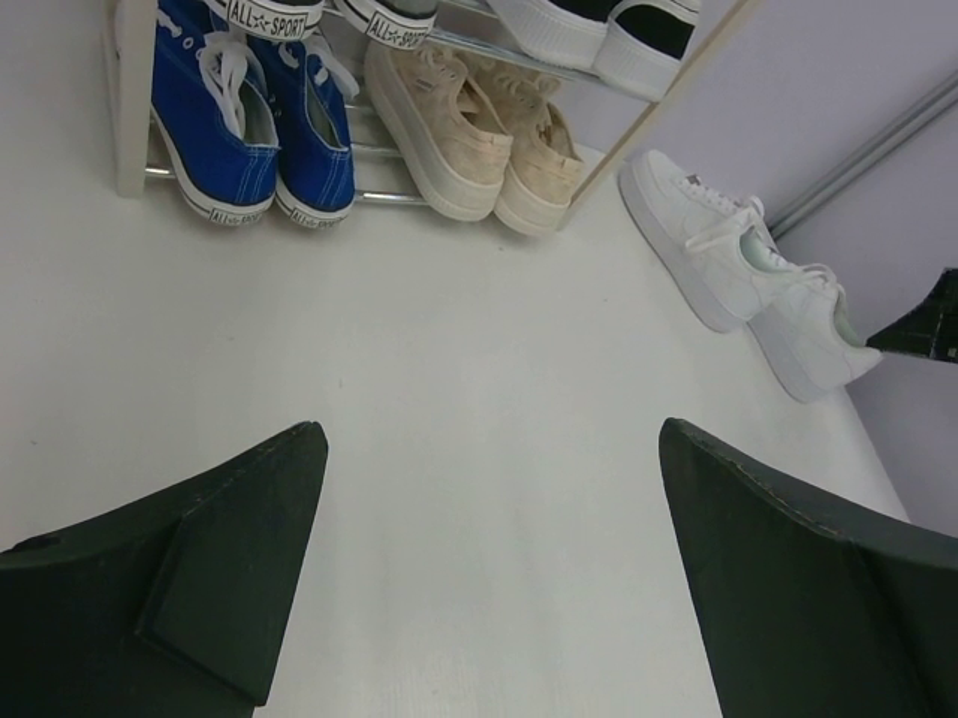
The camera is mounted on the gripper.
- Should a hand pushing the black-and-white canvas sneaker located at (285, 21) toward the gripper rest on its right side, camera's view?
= no
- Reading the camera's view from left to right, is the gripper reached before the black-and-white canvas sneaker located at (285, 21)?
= no
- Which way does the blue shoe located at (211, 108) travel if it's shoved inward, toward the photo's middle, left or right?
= right
